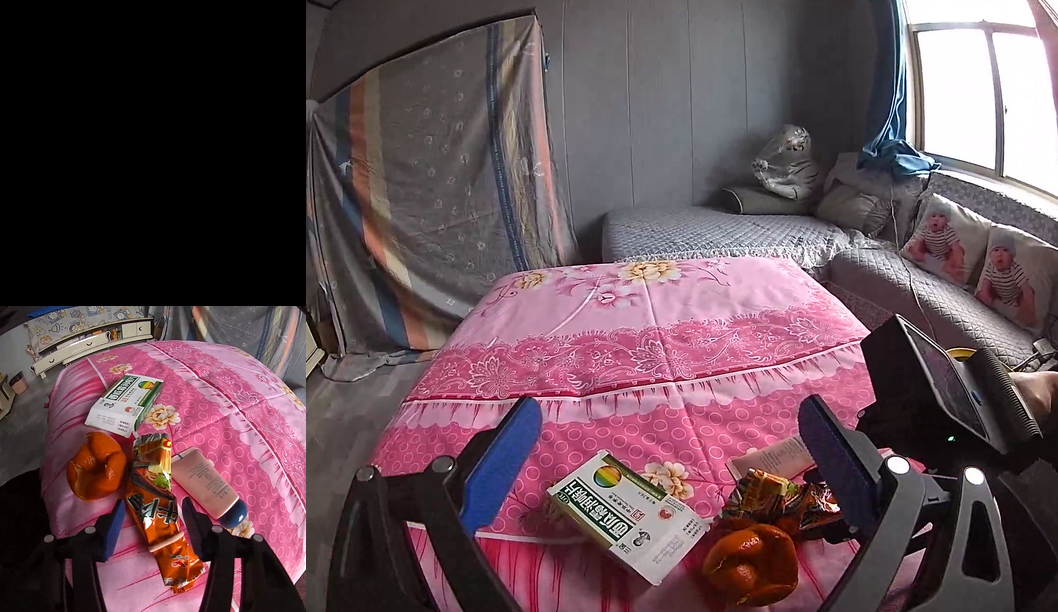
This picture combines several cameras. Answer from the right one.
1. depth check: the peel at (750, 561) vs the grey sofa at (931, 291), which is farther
the grey sofa
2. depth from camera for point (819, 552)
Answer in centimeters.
17.5 cm
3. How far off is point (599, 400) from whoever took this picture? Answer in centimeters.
35.0 cm
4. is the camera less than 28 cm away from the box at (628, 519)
yes
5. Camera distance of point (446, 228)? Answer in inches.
46.9 in
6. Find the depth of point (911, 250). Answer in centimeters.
120.2 cm
